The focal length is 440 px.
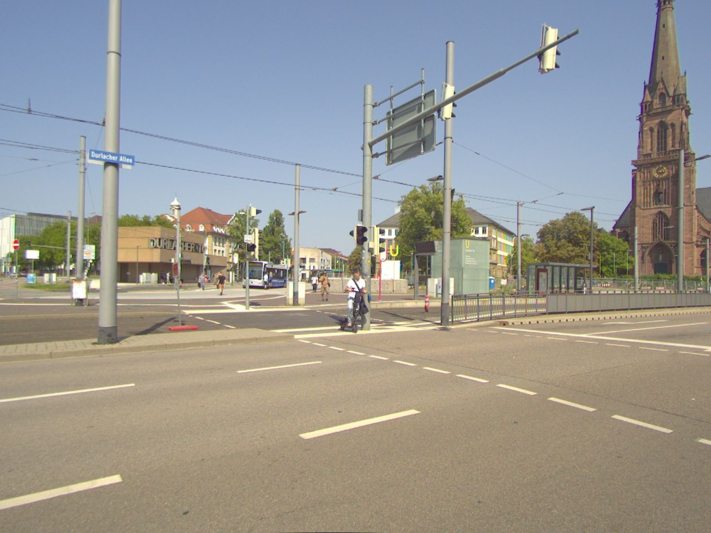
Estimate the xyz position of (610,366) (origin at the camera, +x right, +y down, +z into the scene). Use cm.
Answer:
(399, 151, 708)

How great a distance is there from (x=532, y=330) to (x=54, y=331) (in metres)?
12.8

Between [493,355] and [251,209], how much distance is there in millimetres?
14889

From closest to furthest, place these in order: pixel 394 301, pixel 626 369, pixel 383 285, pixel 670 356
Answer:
1. pixel 626 369
2. pixel 670 356
3. pixel 394 301
4. pixel 383 285

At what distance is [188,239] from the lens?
66.2 m

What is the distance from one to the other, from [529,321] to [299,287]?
1246 centimetres

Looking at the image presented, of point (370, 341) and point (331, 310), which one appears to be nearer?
point (370, 341)

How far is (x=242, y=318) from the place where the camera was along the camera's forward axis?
15423 mm

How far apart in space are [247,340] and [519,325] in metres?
8.43

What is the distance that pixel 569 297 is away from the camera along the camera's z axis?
19341 millimetres

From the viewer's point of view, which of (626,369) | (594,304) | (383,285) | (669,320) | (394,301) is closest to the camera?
(626,369)

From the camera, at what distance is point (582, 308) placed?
1983cm

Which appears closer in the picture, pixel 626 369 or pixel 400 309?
pixel 626 369

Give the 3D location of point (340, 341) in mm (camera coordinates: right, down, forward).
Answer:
(-351, 1585, 9597)

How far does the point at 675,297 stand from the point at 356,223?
2312cm

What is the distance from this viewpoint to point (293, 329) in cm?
1173

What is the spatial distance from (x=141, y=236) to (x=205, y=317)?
49.6 metres

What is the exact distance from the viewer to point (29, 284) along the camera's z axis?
35.6 metres

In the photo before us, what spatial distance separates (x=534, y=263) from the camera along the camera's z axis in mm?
36735

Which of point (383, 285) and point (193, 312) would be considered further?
point (383, 285)

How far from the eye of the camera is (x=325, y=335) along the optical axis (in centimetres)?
1067

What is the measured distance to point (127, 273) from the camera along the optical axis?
203 feet

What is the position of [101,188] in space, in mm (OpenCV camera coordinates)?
(-5271, -1556, 8818)
